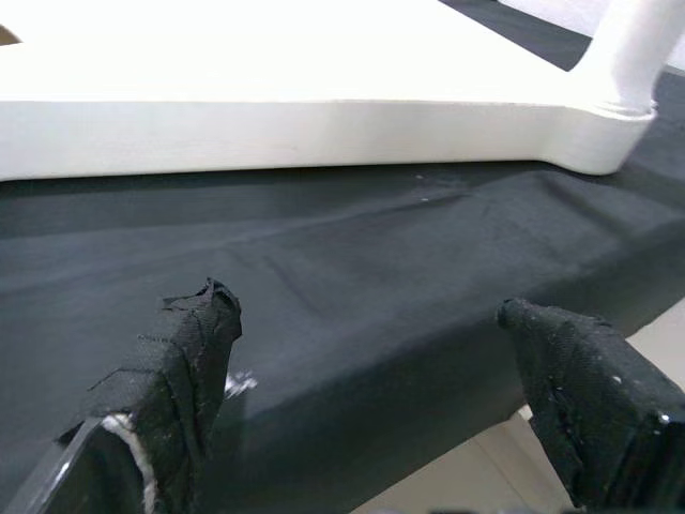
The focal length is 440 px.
> The surface at [579, 87] — depth? Roughly is fine.
9 inches.
> Estimate depth: the surface at [268, 460]. Roughly is fine.
5 inches.
> Depth of the surface at [496, 106] from the viewer? Roughly is fine.
9 inches.
> Okay, the surface at [249, 379] versus the surface at [425, 321]: which one's closer to the camera?
The surface at [249, 379].
> Find the distance between the surface at [425, 321] and the surface at [268, 460]. Roughly is fine.
3 inches.
